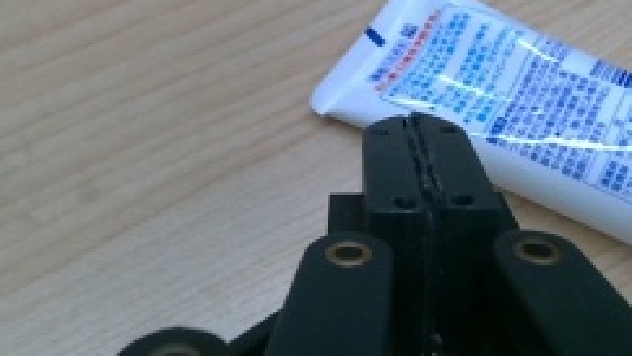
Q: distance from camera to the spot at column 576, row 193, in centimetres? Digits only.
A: 13.9
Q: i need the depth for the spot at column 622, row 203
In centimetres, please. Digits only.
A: 13.4
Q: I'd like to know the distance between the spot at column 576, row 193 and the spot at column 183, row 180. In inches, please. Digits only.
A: 4.1
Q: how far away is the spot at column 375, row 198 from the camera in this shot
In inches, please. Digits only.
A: 3.2
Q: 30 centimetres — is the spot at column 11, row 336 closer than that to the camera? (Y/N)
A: Y.
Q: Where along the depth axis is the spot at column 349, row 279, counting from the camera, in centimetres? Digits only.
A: 6.9
